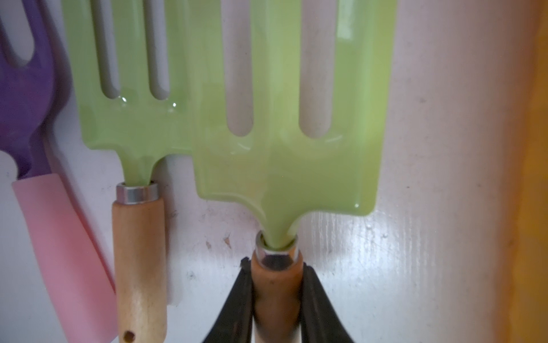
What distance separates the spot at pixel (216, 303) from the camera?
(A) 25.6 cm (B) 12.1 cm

(B) 12.1 cm

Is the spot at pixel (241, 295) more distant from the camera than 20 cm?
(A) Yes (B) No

(B) No

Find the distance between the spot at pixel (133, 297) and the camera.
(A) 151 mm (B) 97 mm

(B) 97 mm

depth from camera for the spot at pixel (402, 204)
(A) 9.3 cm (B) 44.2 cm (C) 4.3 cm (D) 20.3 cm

(A) 9.3 cm

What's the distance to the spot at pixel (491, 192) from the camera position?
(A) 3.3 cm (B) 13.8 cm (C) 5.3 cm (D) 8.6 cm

(D) 8.6 cm

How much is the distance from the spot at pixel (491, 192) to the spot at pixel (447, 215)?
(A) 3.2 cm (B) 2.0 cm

(B) 2.0 cm

